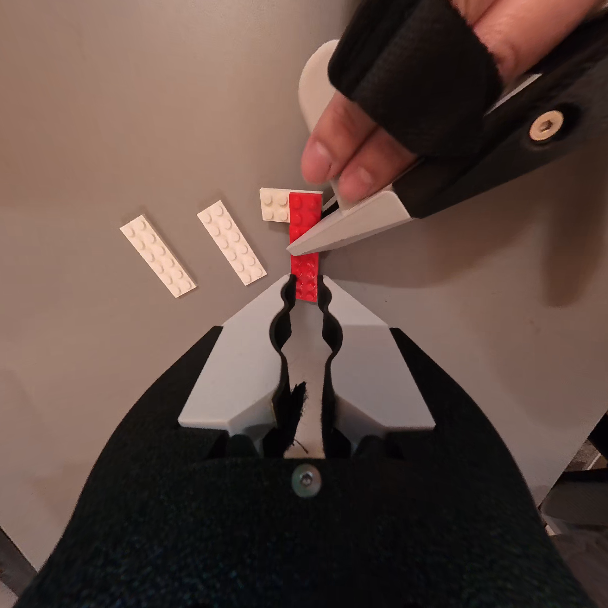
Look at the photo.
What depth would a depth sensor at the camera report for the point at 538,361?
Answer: It's roughly 19.7 cm from the lens.
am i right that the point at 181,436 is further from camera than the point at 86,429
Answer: Nope
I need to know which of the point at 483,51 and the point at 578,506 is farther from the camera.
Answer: Looks like the point at 578,506.
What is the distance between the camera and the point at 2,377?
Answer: Its depth is about 18.5 cm.
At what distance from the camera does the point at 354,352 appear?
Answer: The camera is 8.5 cm from the point at 354,352.
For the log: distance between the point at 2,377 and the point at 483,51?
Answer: 30.8 cm or so.
